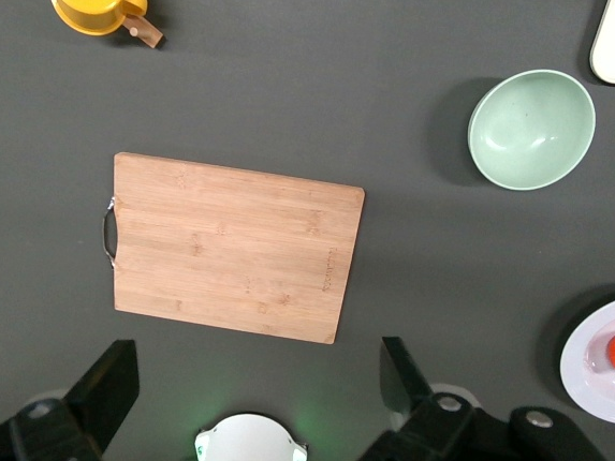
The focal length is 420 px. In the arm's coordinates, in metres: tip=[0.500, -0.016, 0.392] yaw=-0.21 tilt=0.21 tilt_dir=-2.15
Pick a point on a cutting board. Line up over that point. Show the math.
Cutting board: pixel (224, 247)
Where the gripper would land: (301, 169)
Error right in the picture ≈ -0.106 m
Error up in the picture ≈ -0.105 m
Picture right, in the arm's axes = (cos(yaw), sin(yaw)) = (cos(-0.21), sin(-0.21)) = (0.978, -0.208)
Picture up, in the arm's axes = (-sin(yaw), cos(yaw)) = (0.208, 0.978)
Move = error right × picture right + error up × picture up = -0.106 × (0.978, -0.208) + (-0.105) × (0.208, 0.978) = (-0.126, -0.081) m
Goal = tip + move = (0.500, -0.016) + (-0.126, -0.081) = (0.374, -0.097) m
Distance to move = √((-0.126)² + (-0.081)²) = 0.150 m
Lined up before the move (within 0.02 m)? 0.150 ≥ 0.02, so no
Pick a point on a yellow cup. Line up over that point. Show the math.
Yellow cup: pixel (93, 0)
Where the gripper would land: (301, 169)
Error right in the picture ≈ -0.195 m
Error up in the picture ≈ 0.191 m
Picture right, in the arm's axes = (cos(yaw), sin(yaw)) = (cos(-0.21), sin(-0.21)) = (0.978, -0.208)
Picture up, in the arm's axes = (-sin(yaw), cos(yaw)) = (0.208, 0.978)
Move = error right × picture right + error up × picture up = -0.195 × (0.978, -0.208) + 0.191 × (0.208, 0.978) = (-0.151, 0.227) m
Goal = tip + move = (0.500, -0.016) + (-0.151, 0.227) = (0.349, 0.211) m
Distance to move = √((-0.151)² + 0.227²) = 0.273 m
Lined up before the move (within 0.02 m)? 0.273 ≥ 0.02, so no
